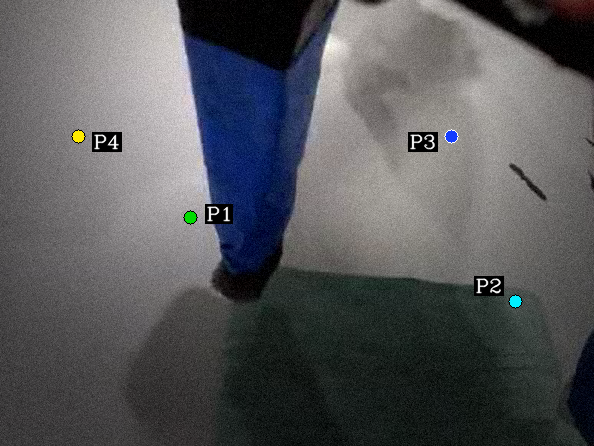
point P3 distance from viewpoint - 0.267 metres
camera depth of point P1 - 0.214 metres
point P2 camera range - 0.217 metres
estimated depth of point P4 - 0.223 metres
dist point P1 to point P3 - 0.104 metres
